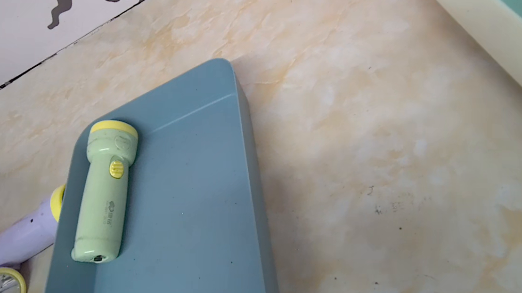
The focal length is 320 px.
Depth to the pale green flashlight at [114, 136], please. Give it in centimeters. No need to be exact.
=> 31 centimeters
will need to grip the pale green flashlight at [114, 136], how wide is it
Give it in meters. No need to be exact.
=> 0.04 meters
